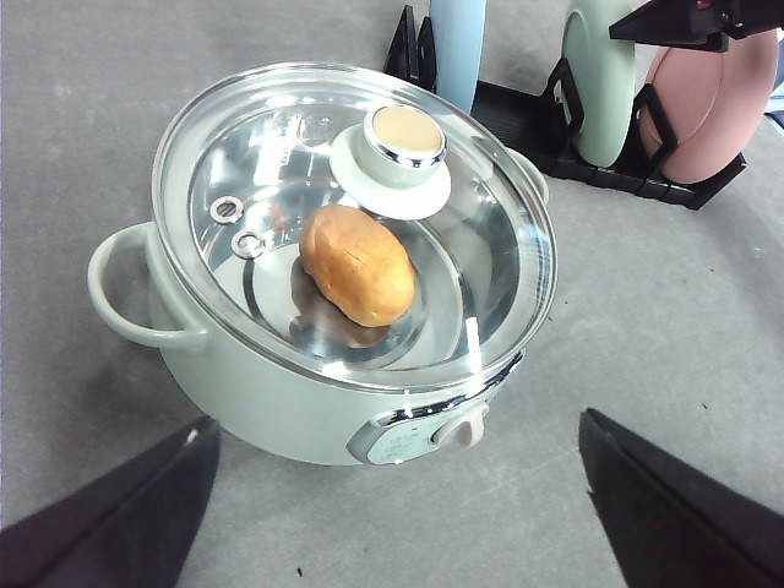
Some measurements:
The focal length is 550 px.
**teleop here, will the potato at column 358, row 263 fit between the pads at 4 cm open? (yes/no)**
No.

